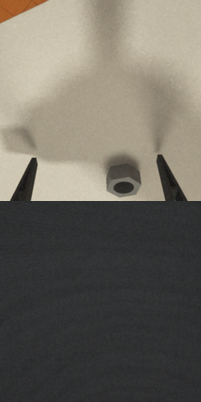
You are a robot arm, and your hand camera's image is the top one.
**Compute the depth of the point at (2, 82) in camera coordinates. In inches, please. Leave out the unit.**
4.8

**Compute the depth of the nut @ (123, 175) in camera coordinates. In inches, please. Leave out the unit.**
5.9

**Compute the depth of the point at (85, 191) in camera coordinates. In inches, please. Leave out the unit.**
6.9

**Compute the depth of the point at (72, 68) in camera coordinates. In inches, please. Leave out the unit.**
4.6

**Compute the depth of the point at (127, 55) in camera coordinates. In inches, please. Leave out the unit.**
4.4

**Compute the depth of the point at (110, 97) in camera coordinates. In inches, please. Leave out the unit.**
5.0

